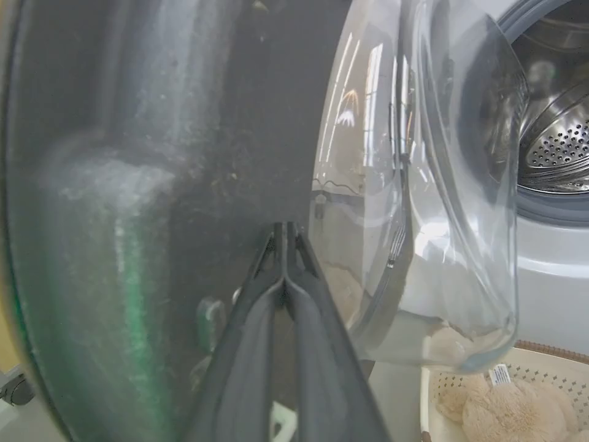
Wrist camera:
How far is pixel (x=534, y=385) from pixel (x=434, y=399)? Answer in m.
Approx. 0.154m

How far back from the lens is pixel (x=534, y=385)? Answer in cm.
Approx. 46.4cm

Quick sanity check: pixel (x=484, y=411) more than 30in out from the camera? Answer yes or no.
No

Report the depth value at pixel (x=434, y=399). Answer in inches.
Approx. 19.8in

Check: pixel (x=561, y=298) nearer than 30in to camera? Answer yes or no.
Yes

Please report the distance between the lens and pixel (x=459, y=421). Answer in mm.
Approx. 475mm

